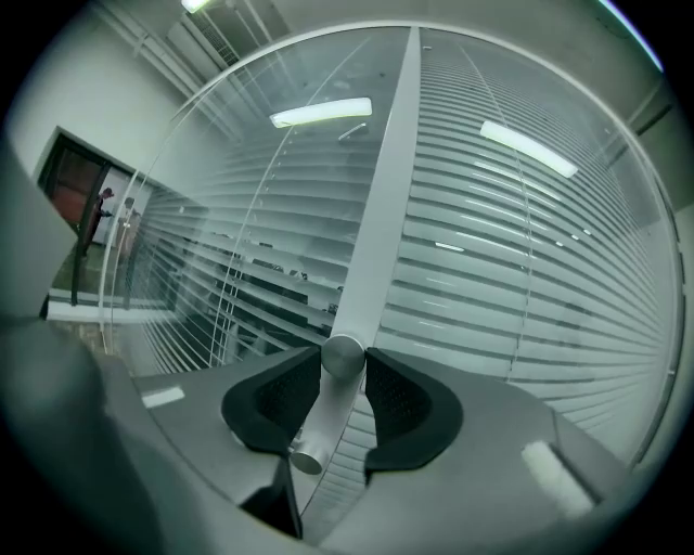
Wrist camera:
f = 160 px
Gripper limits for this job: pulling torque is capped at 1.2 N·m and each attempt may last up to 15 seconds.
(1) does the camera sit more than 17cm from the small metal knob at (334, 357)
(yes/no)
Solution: No.
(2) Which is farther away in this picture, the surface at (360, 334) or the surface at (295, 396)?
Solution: The surface at (360, 334).
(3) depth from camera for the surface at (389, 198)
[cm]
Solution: Around 11.6cm.
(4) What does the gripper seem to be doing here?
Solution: Reaching for a metal knob
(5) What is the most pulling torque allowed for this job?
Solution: The pulling torque is capped at 1.2 N·m.
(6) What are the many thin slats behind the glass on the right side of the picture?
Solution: They are horizontal window blinds.
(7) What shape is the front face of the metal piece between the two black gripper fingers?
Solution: Round, like a disc
